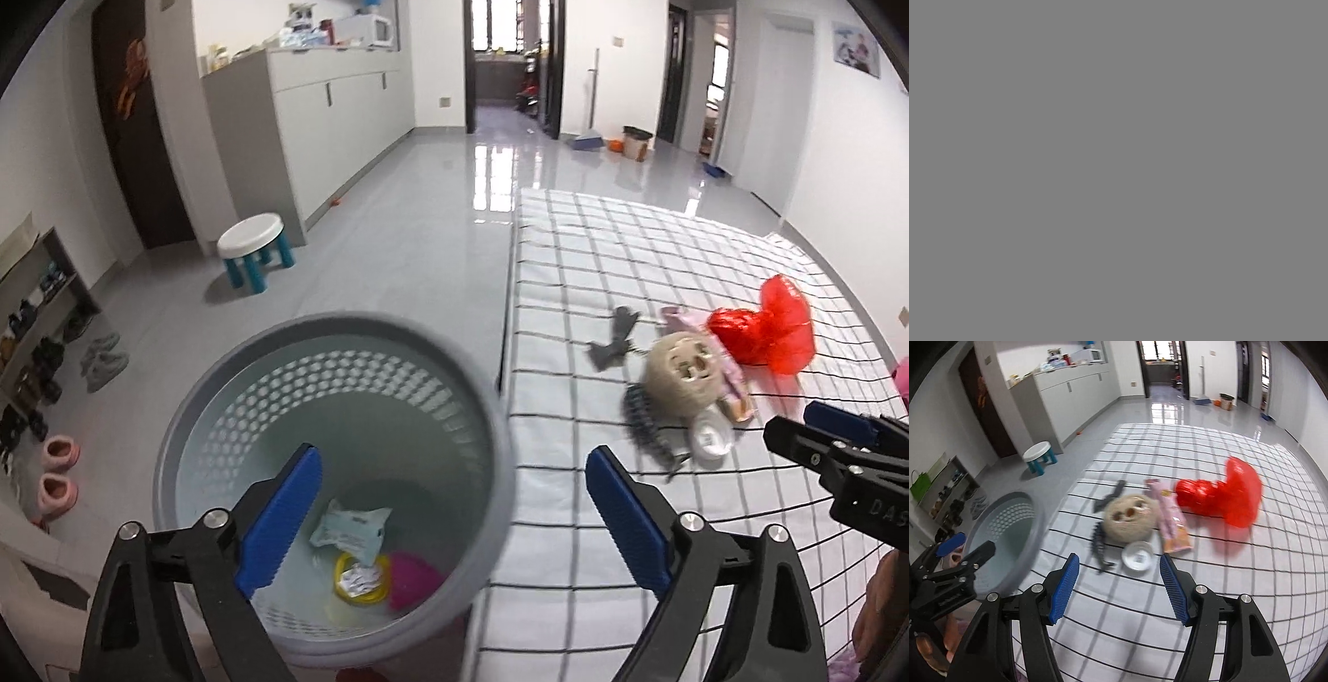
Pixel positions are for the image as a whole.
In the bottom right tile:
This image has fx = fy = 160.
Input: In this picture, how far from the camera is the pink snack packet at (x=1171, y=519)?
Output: That's 8.2 in.
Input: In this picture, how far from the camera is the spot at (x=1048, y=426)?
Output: That's 44.8 in.
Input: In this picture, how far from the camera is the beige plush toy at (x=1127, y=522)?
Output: That's 7.8 in.
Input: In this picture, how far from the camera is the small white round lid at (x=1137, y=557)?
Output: That's 8.1 in.
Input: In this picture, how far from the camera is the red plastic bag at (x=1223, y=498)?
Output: That's 7.3 in.
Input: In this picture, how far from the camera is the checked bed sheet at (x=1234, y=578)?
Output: That's 6.3 in.
